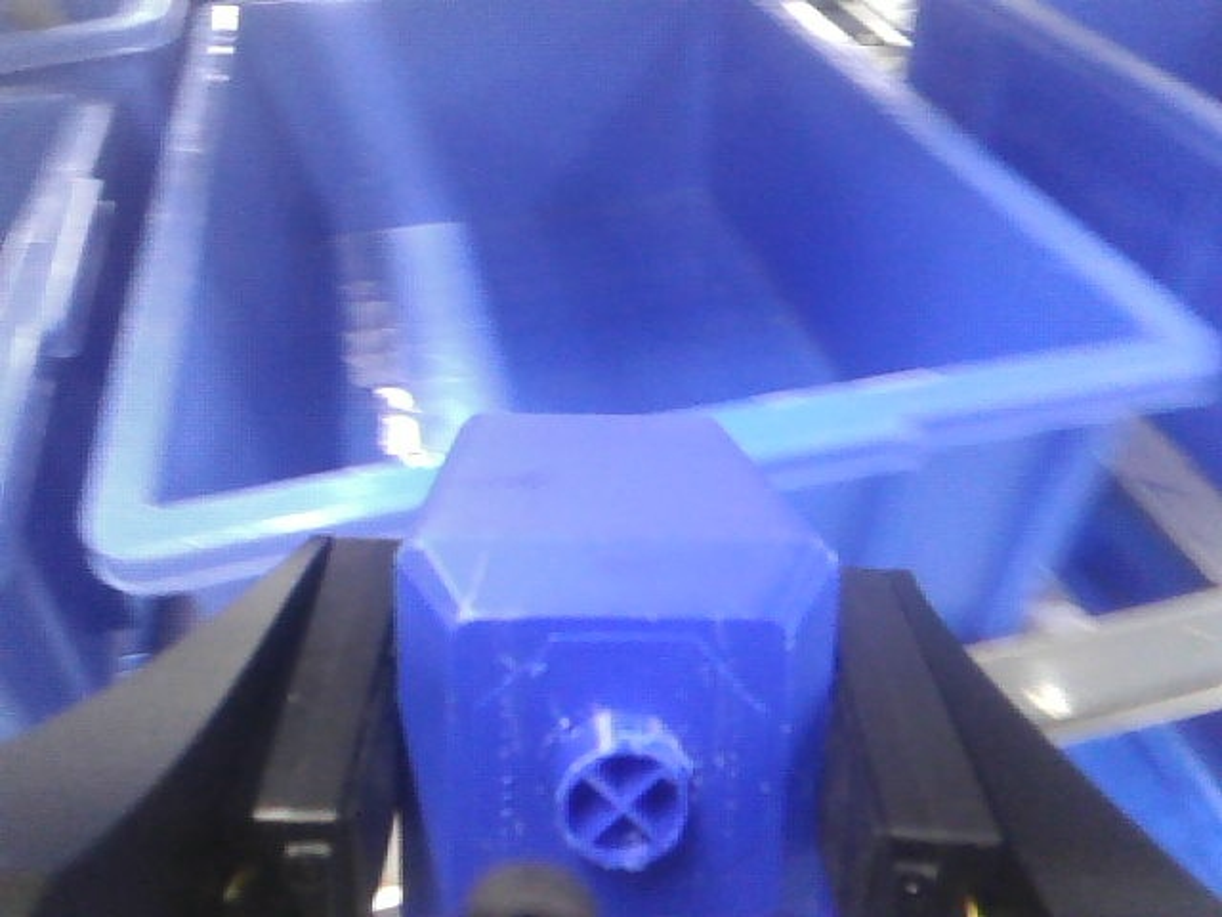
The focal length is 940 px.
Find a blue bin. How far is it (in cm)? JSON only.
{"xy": [434, 214], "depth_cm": 68.8}
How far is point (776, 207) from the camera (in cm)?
59.6
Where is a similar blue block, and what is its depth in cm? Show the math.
Location: (617, 602)
Edge pixels: (401, 661), (831, 667)
Size in the image = sqrt((831 - 401)**2 + (667 - 661)**2) = 430 px
True size ~ 4.1 cm
Depth = focal length * true size / size in the image = 940 * 4.1 / 430 = 9.0 cm
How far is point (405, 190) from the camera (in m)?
0.671
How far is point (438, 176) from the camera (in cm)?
67.1
